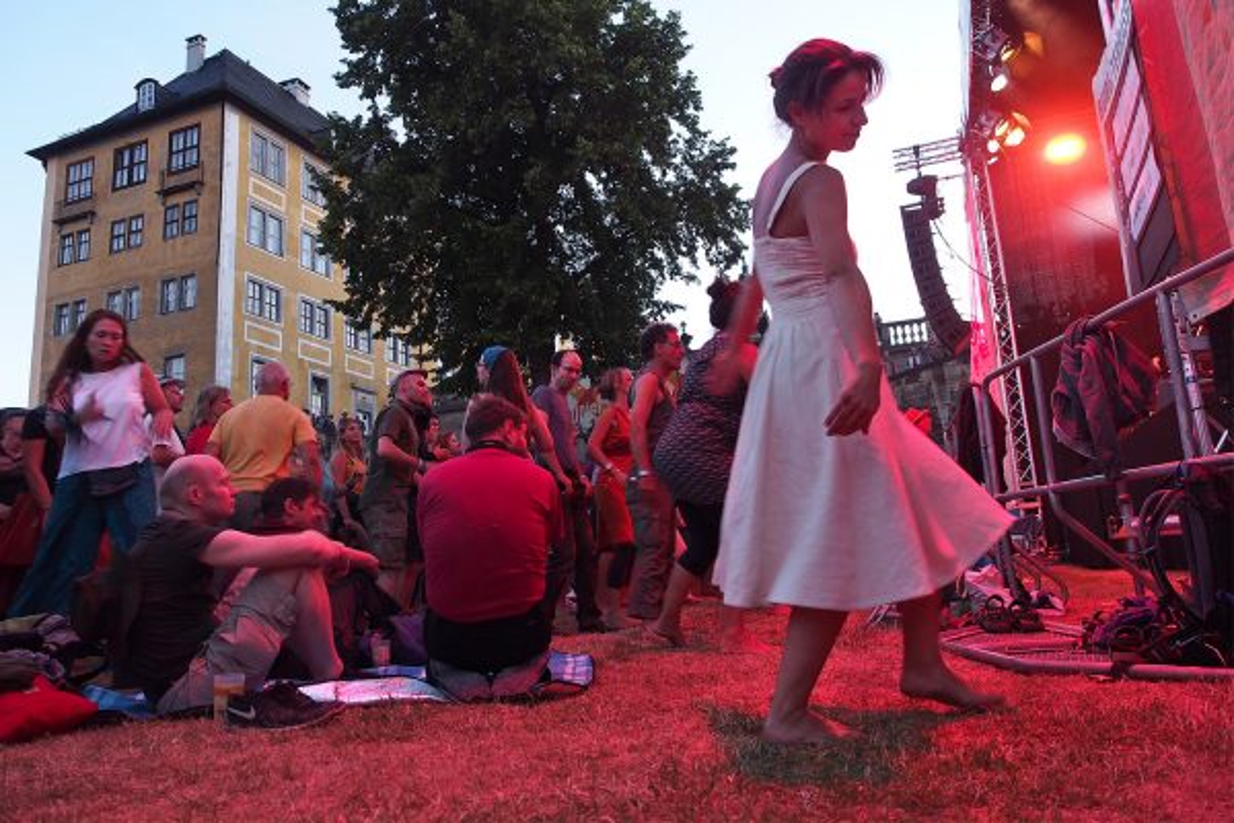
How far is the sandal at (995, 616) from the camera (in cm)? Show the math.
Edges: (975, 615), (1014, 615)
Actual span: about 22.2 cm
Span in pixels = 1014 - 975 = 39 px
Focal length: about 930 px
Distance = focal length * actual span / span in pixels = 930 * 22.2 / 39 = 529.4 cm
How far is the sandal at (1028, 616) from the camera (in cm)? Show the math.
Edges: (1008, 616), (1042, 616)
Actual span: about 19.6 cm
Span in pixels = 1042 - 1008 = 34 px
Distance = focal length * actual span / span in pixels = 930 * 19.6 / 34 = 536.1 cm
